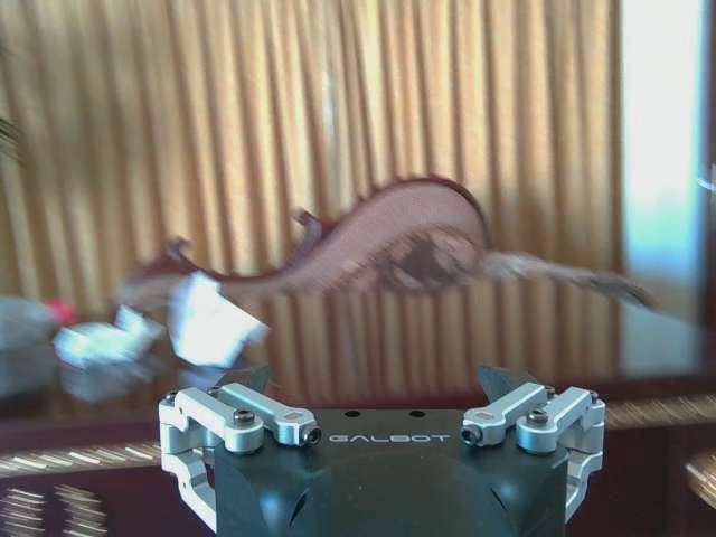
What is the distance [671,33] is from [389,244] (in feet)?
4.512

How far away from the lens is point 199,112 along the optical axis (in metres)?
2.346

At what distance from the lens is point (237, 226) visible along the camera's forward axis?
95.31 inches

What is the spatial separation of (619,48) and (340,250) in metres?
1.873

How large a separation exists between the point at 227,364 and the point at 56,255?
254.1 cm

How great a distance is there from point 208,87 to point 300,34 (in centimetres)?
56.5

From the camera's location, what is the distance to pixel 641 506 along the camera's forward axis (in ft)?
1.128

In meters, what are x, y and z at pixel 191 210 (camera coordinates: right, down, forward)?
(-0.893, -0.333, 2.418)

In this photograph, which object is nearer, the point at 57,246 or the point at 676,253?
the point at 676,253

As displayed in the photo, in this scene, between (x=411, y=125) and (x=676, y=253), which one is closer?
(x=676, y=253)

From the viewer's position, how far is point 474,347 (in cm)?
43.0

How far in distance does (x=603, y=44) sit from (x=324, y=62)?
4.974ft

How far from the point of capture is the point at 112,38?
228.3 centimetres

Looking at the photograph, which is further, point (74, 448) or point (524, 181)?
point (524, 181)

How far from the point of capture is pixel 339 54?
232.8 centimetres

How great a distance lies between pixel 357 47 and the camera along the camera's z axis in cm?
234.5

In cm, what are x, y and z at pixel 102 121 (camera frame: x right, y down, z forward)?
(-135.1, -80.7, 233.8)

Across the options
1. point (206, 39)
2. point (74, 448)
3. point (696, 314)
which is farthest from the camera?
point (206, 39)

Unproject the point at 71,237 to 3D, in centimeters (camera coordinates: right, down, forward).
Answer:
(-156.7, -18.5, 241.2)

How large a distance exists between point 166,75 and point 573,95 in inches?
87.38

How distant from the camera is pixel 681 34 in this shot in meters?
1.642

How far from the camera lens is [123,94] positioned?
91.50 inches

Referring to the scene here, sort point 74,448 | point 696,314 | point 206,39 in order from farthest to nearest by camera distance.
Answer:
point 206,39 → point 696,314 → point 74,448
